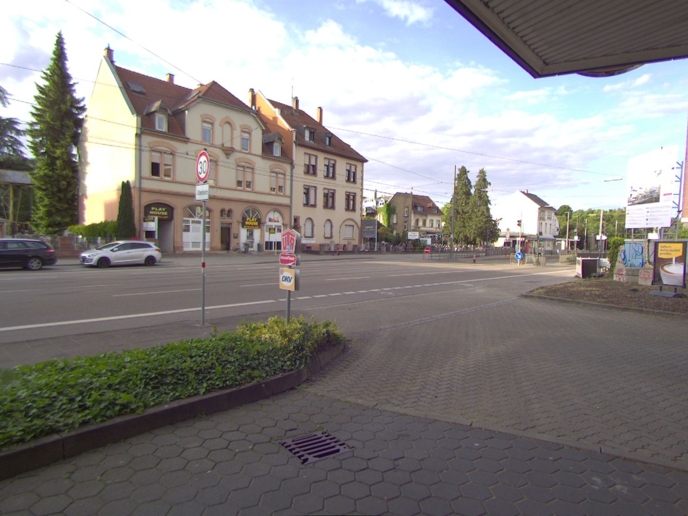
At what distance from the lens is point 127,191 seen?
32.0 metres

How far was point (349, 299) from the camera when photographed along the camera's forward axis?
509 inches

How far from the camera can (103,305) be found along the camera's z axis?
34.4 ft

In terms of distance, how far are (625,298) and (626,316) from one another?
2171mm

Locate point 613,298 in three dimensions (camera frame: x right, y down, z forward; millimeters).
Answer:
(7022, 1021, 11012)

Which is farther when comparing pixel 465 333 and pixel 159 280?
pixel 159 280

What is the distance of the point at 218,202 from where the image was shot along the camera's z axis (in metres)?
38.2

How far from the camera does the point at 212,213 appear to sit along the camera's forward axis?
37.8 meters

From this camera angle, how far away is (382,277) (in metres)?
19.3

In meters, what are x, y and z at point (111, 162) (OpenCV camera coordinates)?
(-19.11, -7.54, 34.86)

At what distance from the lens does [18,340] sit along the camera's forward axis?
6591mm

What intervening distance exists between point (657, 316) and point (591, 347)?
13.1 feet

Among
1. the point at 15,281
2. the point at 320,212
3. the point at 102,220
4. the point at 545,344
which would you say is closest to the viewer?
the point at 545,344

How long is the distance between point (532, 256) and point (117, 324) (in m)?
35.0

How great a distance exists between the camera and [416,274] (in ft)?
69.5

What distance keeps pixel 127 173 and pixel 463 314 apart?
101 ft

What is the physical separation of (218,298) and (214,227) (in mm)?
27481

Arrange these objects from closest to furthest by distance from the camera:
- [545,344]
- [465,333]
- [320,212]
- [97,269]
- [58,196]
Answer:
1. [545,344]
2. [465,333]
3. [97,269]
4. [58,196]
5. [320,212]

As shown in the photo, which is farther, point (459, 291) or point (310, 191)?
point (310, 191)

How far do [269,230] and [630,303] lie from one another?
3621 centimetres

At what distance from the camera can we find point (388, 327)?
8695 millimetres

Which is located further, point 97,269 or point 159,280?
point 97,269

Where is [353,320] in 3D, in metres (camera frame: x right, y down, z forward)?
(0.21, 1.33, 9.27)
